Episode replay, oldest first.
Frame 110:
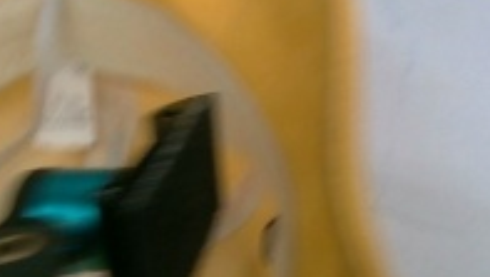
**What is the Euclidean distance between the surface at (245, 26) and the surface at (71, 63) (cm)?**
7.6 cm

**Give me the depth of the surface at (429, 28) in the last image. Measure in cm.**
22.2 cm

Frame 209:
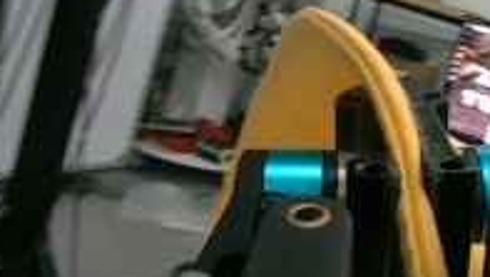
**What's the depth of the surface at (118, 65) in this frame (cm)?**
240.9 cm

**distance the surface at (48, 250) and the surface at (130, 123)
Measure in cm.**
123.7 cm

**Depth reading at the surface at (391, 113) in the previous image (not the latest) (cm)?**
20.5 cm

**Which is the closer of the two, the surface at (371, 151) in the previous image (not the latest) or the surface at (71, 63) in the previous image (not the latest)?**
The surface at (371, 151) in the previous image (not the latest)

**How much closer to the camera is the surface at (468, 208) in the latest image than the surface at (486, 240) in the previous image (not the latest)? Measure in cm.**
9.8 cm

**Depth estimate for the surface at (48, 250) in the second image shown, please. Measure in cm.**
143.3 cm

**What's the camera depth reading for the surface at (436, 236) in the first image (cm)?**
18.0 cm

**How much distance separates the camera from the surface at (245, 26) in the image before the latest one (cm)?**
20.6 cm

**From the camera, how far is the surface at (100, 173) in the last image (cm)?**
277.8 cm

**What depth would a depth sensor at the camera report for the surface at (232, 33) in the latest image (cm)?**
294.1 cm

